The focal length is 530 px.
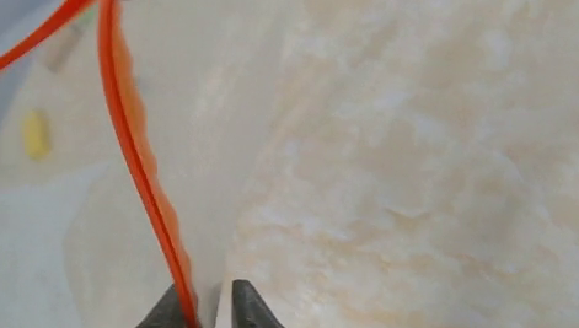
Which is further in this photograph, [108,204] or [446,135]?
[108,204]

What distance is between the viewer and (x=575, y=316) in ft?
0.848

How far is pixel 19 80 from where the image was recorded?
62.4 cm

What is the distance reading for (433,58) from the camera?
1.110 feet

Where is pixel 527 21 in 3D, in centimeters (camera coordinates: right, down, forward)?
(13.0, -7.8, 31.8)

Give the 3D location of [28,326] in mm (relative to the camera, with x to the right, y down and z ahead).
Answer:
(-238, 147, 449)

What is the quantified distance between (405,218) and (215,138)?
0.156m

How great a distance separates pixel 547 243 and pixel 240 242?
0.604 ft

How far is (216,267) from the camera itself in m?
0.366

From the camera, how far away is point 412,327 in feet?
0.957

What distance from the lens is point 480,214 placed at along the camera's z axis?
0.295 metres

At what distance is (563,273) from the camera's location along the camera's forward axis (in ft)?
0.877

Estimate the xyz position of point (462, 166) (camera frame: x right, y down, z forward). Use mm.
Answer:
(95, 2, 308)

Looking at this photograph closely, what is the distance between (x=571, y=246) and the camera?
0.885ft

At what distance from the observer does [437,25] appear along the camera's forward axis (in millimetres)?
345

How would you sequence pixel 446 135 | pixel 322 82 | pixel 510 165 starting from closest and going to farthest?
1. pixel 510 165
2. pixel 446 135
3. pixel 322 82

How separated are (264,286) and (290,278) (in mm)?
20

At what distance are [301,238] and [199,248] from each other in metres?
0.080

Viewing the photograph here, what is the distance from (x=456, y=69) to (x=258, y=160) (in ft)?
0.454

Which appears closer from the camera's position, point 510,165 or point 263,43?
point 510,165

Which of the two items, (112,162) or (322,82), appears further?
(112,162)

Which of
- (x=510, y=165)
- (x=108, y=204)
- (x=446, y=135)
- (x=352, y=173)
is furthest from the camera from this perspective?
(x=108, y=204)

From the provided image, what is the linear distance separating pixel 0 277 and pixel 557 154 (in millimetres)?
483
